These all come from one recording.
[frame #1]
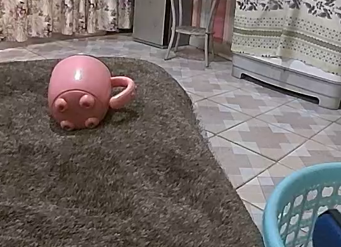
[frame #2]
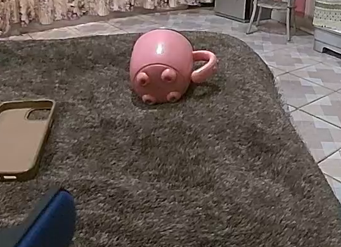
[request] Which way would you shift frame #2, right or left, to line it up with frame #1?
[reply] left
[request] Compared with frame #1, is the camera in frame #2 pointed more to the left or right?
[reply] left
